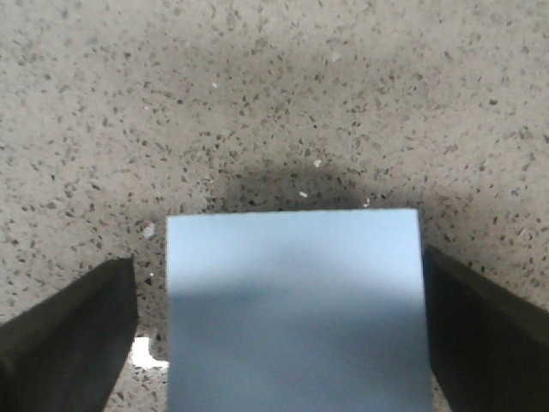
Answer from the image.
- How far does the camera sit from the point at x=377, y=41? In centimetres, please. Answer in JSON.
- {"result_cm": 16.8}
- I'm wondering how far the point at x=2, y=57 is from the point at x=56, y=374. In centimetres, please. Answer in JSON.
- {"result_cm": 14.5}
- What's the distance to the point at x=2, y=57 from the camera position? In centimetres, please. Answer in JSON.
- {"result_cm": 16.6}
- Say which is more distant from the camera: the point at x=56, y=374 or the point at x=433, y=158. Answer in JSON.
- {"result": "point at x=433, y=158"}
